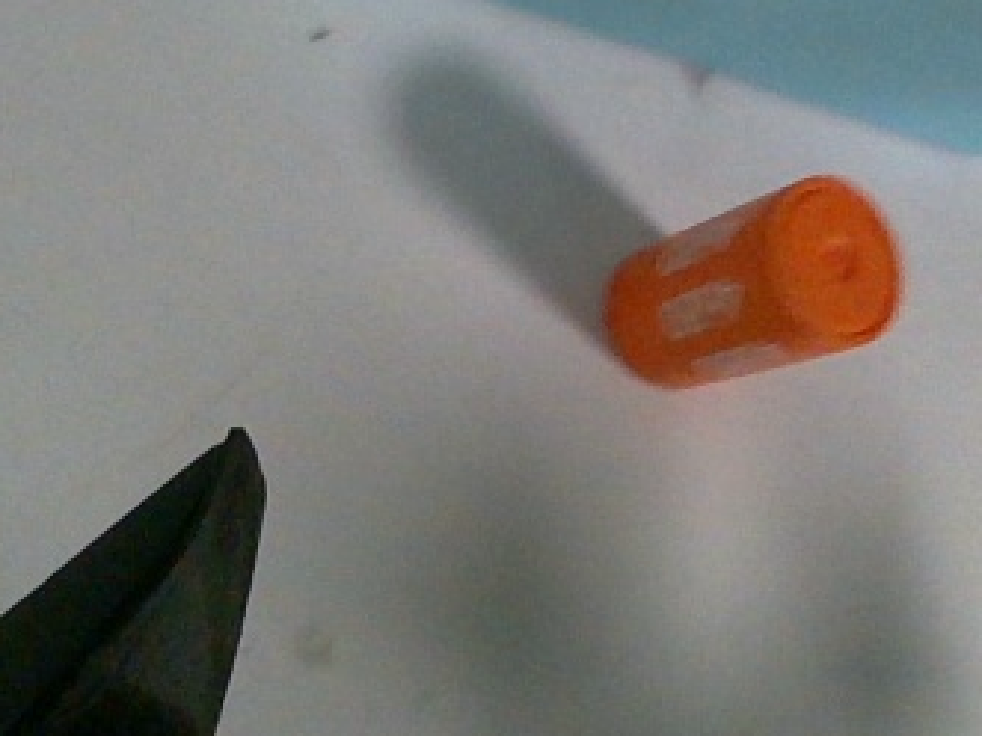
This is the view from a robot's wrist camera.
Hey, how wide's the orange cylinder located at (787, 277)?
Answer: ~4 centimeters
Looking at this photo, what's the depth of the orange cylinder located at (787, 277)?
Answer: ~29 centimeters
